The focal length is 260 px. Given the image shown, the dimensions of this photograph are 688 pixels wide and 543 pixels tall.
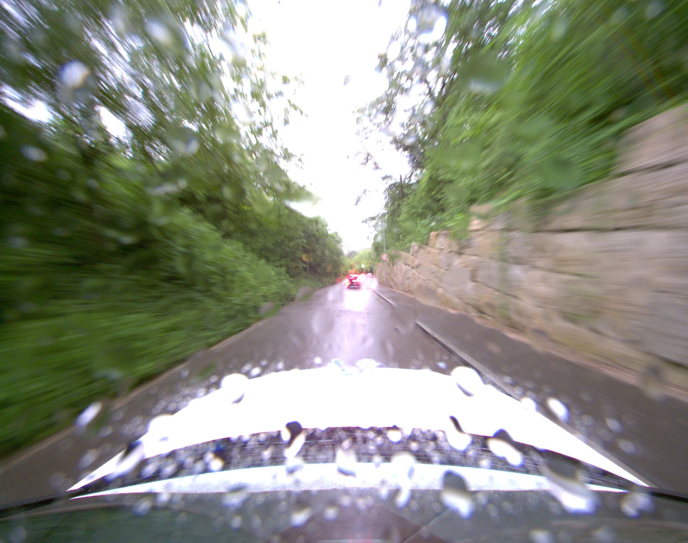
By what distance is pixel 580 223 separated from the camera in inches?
159

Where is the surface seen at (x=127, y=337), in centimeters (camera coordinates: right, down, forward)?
(-327, 99, 380)

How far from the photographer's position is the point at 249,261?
14.0m

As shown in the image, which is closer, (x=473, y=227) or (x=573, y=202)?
(x=573, y=202)

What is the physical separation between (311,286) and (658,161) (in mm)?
19606

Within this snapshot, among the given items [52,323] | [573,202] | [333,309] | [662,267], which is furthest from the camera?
[333,309]

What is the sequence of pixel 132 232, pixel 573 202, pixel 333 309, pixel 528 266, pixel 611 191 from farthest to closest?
pixel 333 309 → pixel 132 232 → pixel 528 266 → pixel 573 202 → pixel 611 191

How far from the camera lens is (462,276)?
8.22 metres

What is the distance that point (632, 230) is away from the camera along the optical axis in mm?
3318

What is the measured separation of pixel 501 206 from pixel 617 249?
112 inches

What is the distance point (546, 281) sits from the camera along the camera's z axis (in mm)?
4764

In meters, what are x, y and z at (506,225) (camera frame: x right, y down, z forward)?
(3.68, -1.02, 6.01)

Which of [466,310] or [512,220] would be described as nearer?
[512,220]

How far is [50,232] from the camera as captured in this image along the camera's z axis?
3420 mm

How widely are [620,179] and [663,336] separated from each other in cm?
203

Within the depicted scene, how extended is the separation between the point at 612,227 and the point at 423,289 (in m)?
9.13

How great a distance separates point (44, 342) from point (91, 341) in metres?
0.36

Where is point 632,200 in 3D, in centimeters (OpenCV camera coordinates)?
(362, -87, 328)

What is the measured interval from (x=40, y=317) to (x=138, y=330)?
1.11 meters

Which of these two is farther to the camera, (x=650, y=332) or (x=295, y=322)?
(x=295, y=322)

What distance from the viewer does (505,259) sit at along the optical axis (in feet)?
19.6

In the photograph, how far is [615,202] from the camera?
3.55 meters

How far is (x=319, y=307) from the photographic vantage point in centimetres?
1121
